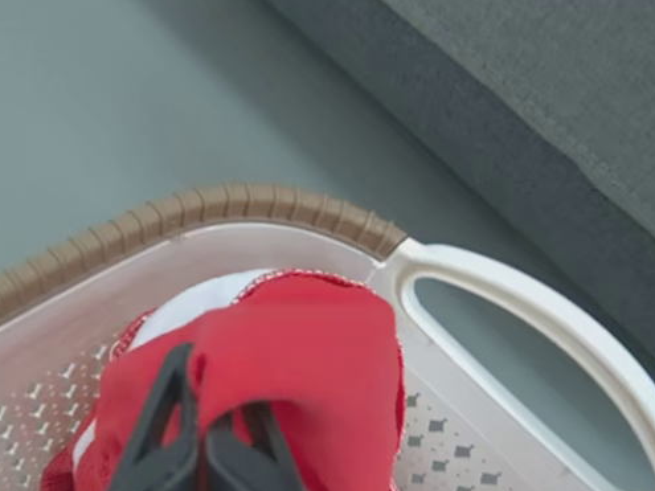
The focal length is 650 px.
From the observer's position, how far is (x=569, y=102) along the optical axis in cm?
31.2

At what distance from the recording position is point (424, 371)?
221 mm

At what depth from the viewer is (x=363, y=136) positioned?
17.28 inches

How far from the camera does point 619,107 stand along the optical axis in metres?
0.30

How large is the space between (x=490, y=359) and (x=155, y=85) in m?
0.26

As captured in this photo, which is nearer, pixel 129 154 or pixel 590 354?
pixel 590 354

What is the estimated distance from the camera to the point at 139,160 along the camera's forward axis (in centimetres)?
36.7

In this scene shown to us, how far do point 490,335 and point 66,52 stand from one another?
1.013ft

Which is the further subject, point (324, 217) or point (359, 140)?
point (359, 140)

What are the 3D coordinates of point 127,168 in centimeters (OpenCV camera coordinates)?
(-11.3, -4.5, 36.0)

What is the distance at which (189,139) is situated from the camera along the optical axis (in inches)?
15.31

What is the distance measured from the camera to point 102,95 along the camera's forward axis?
0.38 m

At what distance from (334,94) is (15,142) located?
21.1cm

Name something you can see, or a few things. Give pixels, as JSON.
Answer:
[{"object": "red garment", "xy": [322, 355]}]

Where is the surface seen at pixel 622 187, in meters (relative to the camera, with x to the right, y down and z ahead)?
(0.129, -0.024, 0.314)

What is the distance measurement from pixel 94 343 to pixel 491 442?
0.448ft

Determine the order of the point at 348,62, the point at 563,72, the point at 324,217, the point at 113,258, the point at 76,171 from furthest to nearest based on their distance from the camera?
1. the point at 348,62
2. the point at 76,171
3. the point at 563,72
4. the point at 324,217
5. the point at 113,258

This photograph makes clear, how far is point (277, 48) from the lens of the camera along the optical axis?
0.45 m
